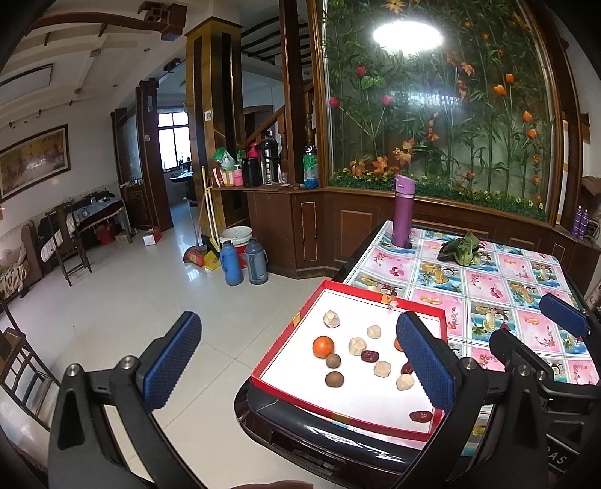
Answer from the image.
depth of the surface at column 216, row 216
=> ~2.102 m
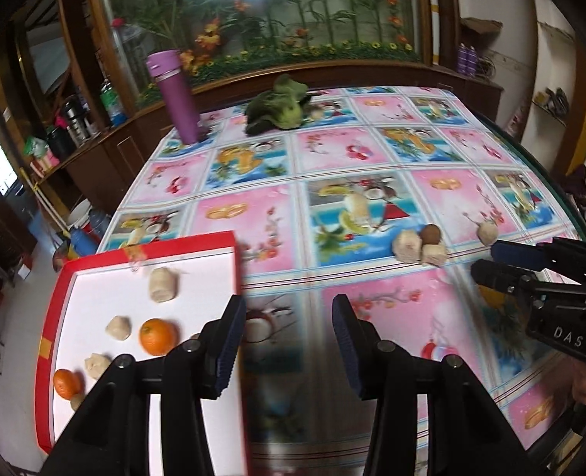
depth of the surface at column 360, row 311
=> ~0.177 m
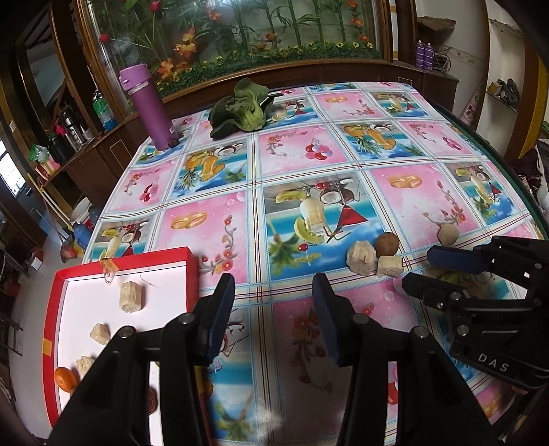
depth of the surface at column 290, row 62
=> ~0.912 m
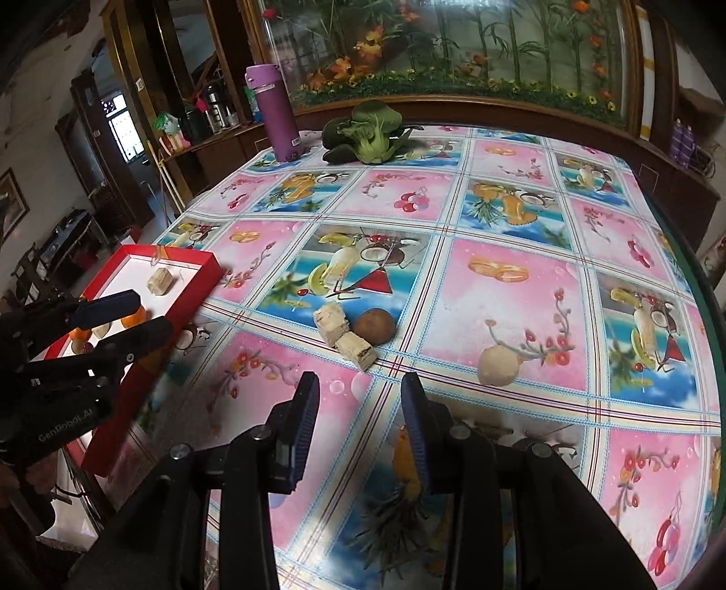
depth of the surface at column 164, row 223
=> ~2.470 m
